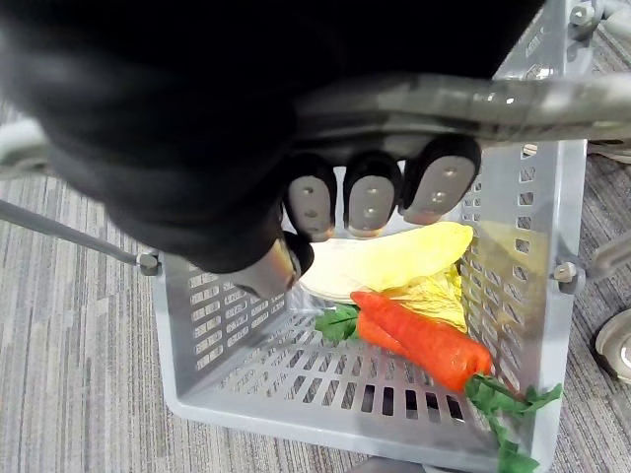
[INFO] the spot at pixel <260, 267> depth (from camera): 3.5 inches.
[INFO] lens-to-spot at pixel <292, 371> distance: 11.5 inches.
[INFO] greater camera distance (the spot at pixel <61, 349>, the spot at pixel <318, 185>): The spot at pixel <61, 349>.
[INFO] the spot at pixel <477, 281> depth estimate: 11.7 inches.
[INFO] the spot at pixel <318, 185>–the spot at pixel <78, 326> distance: 38.6 inches.
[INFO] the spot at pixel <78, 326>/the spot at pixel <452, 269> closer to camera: The spot at pixel <452, 269>.
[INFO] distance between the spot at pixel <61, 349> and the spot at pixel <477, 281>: 39.2 inches.
